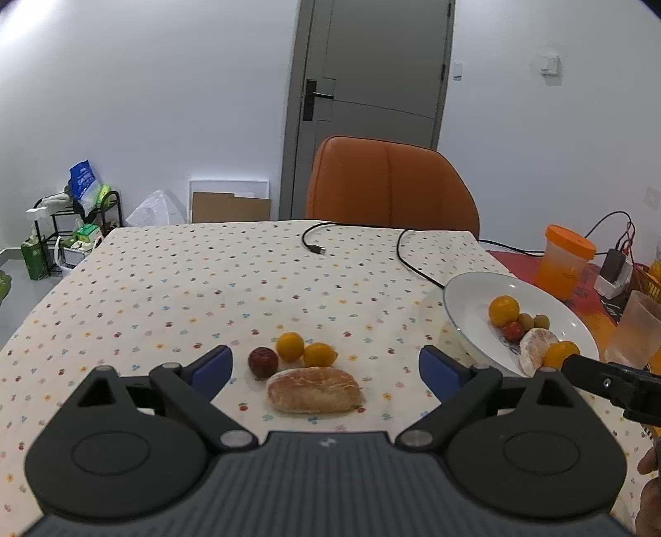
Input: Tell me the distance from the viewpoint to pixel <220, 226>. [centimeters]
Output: 49.4 cm
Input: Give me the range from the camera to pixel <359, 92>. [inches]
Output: 56.5 in
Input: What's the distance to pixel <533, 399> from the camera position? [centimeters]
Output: 6.6 cm
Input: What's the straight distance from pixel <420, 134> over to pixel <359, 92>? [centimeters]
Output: 43.1 cm
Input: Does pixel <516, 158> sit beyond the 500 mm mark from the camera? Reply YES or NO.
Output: YES
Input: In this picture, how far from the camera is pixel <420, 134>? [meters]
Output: 1.591 m
